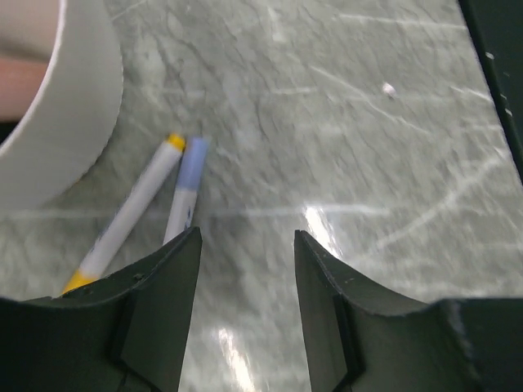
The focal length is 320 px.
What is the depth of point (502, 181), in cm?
22.7
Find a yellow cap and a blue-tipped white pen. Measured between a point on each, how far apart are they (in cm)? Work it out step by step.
Yellow cap: at (175, 139), depth ~ 18.6 cm
Blue-tipped white pen: at (193, 161), depth ~ 18.6 cm
Difference in the image plane ~ 1.7 cm
Depth difference = 18.6 - 18.6 = 0.0 cm
Total distance = sqrt(difference in the image plane**2 + depth difference**2) = sqrt(1.7**2 + 0.0**2) = 1.7 cm
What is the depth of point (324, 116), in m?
0.205
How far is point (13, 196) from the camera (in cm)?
11.6
